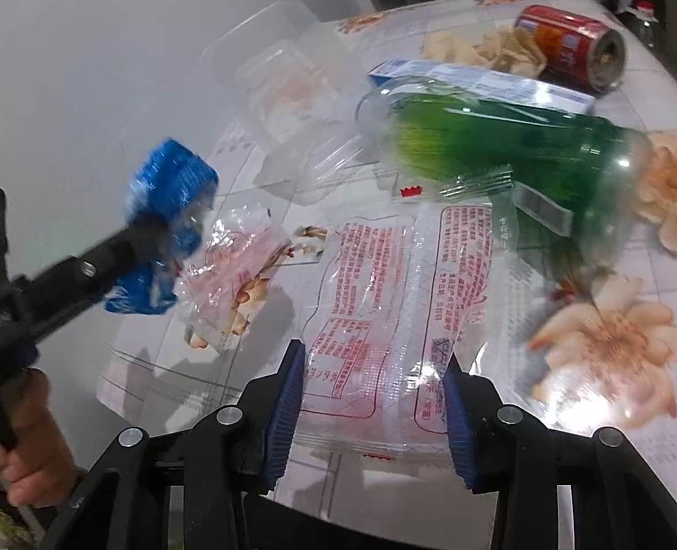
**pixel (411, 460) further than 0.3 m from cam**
No.

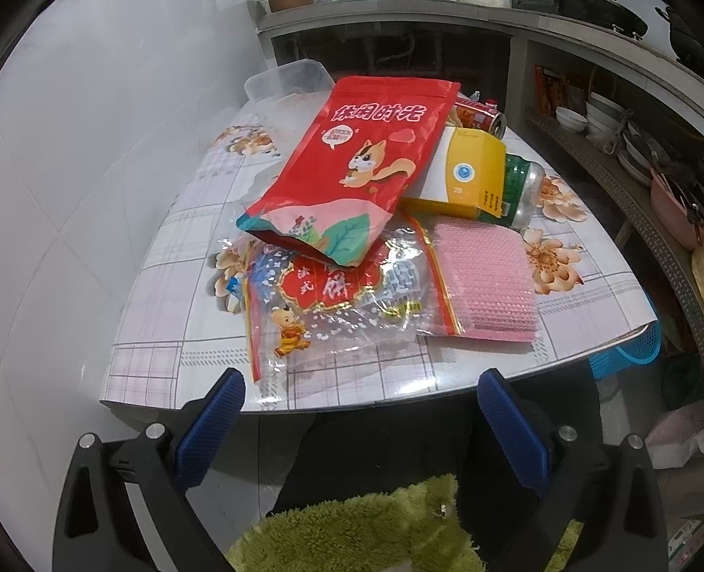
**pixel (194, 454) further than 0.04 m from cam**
Yes.

